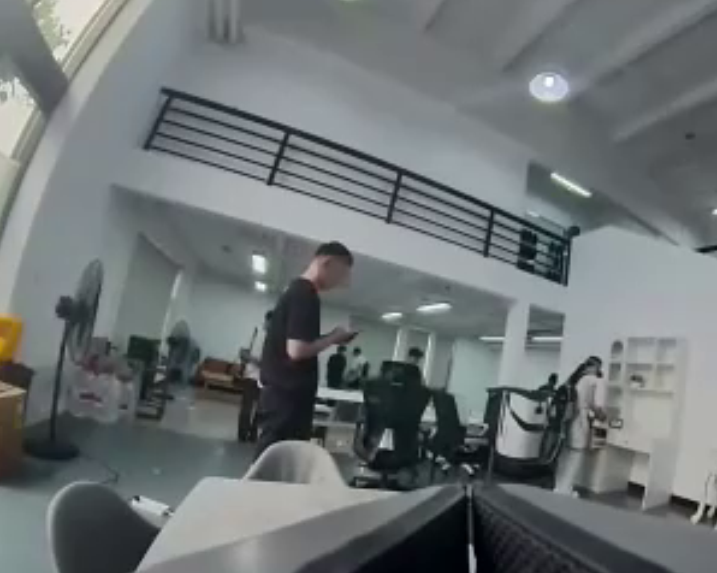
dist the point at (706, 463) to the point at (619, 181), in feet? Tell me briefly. Around 15.9 ft.
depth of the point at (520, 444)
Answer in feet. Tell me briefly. 11.3 ft or so.
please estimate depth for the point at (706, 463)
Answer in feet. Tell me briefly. 7.1 ft from the camera.
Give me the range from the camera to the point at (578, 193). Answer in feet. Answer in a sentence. It's about 17.8 ft away.
